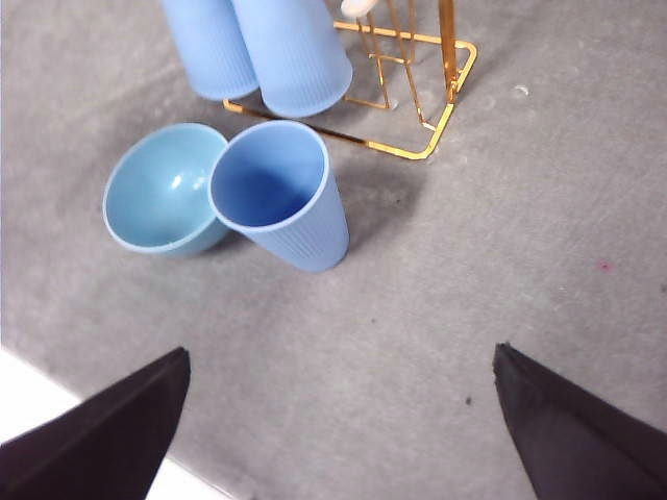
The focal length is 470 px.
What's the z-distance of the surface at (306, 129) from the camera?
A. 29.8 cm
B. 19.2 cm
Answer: A.
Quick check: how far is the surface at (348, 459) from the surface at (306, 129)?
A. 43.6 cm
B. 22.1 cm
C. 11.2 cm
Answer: B.
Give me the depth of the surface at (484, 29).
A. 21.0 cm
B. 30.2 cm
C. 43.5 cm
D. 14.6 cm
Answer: C.
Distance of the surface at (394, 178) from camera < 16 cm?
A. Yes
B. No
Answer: B.
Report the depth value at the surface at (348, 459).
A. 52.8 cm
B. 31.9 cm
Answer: B.
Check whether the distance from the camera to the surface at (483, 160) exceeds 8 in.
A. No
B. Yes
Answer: B.
